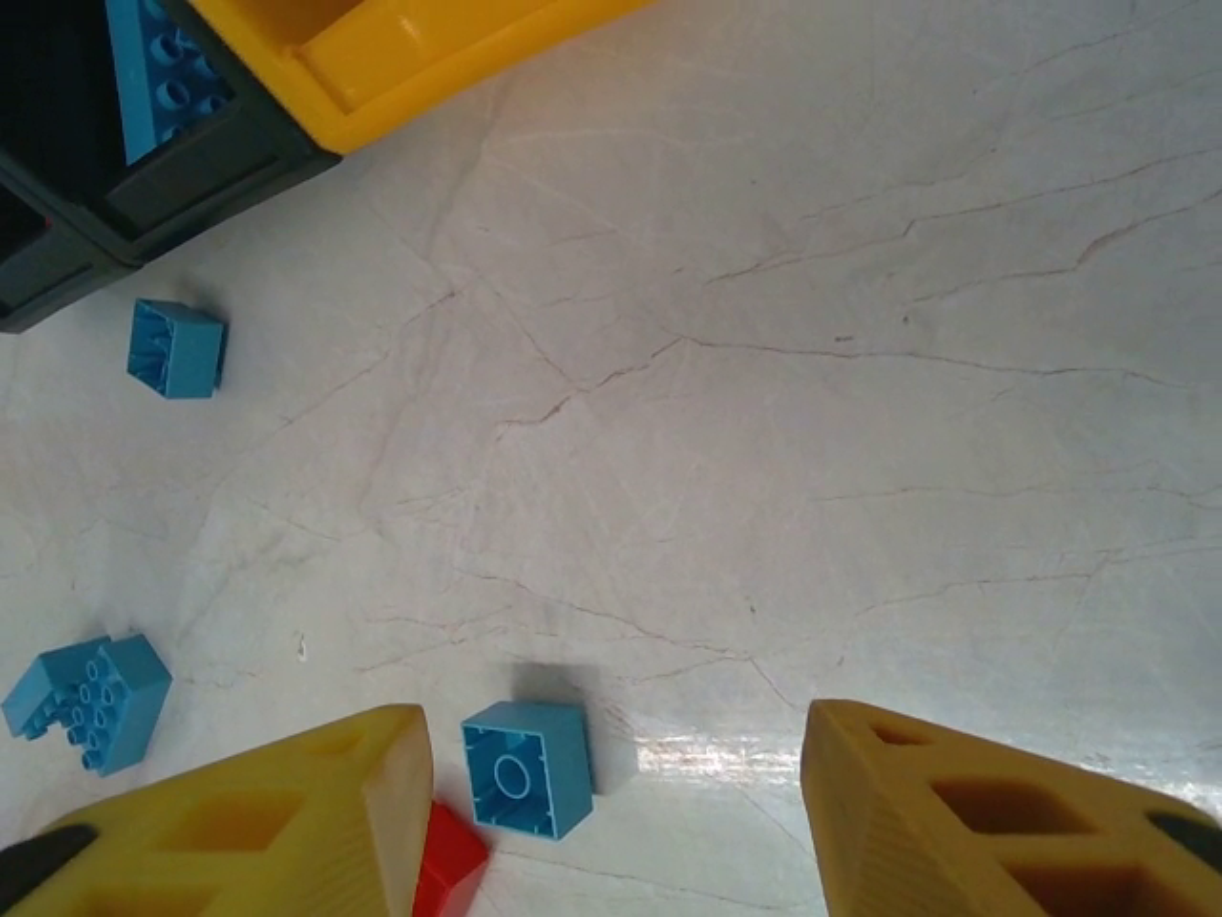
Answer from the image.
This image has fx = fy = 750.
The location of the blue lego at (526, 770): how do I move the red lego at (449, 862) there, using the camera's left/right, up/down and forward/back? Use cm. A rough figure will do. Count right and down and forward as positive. [+3, -4, -3]
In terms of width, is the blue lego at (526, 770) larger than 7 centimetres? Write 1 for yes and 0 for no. 0
